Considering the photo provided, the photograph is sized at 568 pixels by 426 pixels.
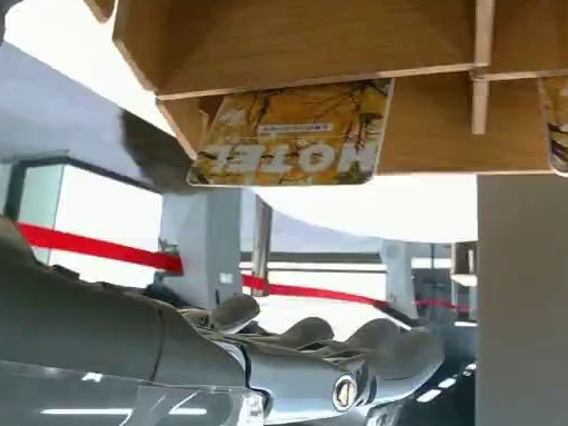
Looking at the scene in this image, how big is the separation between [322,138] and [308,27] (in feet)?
0.128

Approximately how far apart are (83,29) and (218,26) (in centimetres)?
24.8

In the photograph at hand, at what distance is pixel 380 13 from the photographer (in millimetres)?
136

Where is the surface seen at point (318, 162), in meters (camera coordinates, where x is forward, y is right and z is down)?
(0.125, 0.009, -0.013)

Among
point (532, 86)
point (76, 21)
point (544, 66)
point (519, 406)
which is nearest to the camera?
point (544, 66)

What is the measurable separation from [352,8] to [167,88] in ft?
0.206

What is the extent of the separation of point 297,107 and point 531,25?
0.067 meters

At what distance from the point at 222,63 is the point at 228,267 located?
50.54 inches

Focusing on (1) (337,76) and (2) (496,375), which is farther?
(2) (496,375)

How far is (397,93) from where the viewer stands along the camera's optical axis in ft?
0.527

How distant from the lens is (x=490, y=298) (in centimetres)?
25.0

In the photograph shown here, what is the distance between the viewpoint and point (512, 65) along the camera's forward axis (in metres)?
0.121

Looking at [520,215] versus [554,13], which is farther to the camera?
[520,215]

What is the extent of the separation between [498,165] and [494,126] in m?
0.013

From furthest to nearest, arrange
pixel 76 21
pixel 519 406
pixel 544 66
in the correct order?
pixel 76 21, pixel 519 406, pixel 544 66

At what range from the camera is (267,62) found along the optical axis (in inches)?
5.75

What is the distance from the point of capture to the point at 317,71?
13.9 centimetres

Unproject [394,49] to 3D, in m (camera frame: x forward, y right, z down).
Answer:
(0.132, 0.031, -0.046)

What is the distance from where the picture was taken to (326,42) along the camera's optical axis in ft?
0.461

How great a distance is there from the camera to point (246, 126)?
0.143m

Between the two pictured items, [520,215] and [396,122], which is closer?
[396,122]

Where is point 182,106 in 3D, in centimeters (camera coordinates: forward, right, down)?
(16.5, -3.4, -3.6)

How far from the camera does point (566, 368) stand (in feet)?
0.731
